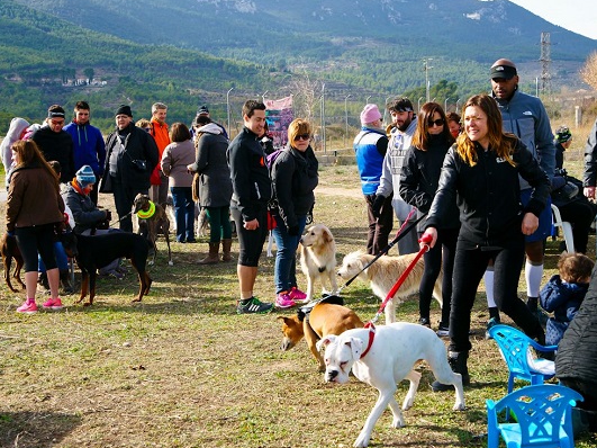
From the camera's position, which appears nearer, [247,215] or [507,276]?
[507,276]

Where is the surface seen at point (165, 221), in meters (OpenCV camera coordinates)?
(-1.87, -0.04, 11.17)

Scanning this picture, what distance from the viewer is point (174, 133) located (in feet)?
38.3

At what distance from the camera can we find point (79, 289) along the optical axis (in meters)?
9.27

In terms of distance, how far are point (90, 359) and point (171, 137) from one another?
19.2ft

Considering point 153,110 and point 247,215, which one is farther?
point 153,110

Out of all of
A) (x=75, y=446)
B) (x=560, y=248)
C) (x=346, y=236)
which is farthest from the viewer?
(x=346, y=236)

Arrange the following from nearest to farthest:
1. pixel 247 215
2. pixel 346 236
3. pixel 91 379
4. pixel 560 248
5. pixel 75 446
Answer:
1. pixel 75 446
2. pixel 91 379
3. pixel 247 215
4. pixel 560 248
5. pixel 346 236

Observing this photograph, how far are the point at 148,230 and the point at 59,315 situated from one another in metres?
2.87

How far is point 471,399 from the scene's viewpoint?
488cm

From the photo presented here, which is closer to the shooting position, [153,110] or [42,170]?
[42,170]

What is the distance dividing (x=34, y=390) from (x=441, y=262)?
128 inches

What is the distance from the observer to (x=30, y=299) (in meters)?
8.14

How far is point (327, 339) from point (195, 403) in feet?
3.85

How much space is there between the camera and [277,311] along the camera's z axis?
306 inches

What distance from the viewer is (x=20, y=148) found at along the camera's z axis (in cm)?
775

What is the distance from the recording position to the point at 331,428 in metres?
4.58

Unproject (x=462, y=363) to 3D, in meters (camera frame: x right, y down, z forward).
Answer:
(1.05, 0.89, 4.96)

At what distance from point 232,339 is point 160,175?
567 centimetres

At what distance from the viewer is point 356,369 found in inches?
175

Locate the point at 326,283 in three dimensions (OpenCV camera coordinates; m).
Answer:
(0.31, 0.64, 8.45)

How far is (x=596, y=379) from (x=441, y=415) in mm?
1160

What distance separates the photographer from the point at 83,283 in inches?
332
